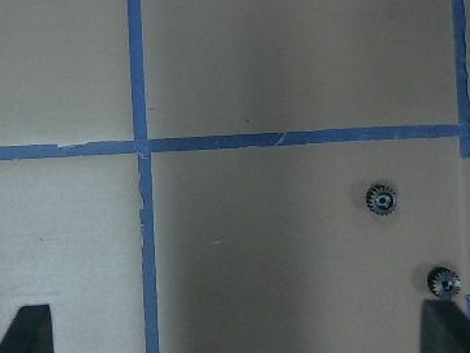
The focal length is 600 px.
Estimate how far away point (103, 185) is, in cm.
45.1
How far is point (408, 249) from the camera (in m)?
0.45
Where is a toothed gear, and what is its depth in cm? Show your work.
Location: (444, 282)
Edges: (430, 274), (458, 292)
Size in pixels = √((458 - 430)² + (292 - 274)²) = 33 px
Physical size ≈ 2.5 cm
Distance = focal length × physical size / size in pixels = 600 × 2.5 / 33 = 45.5 cm
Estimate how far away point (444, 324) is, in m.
0.13
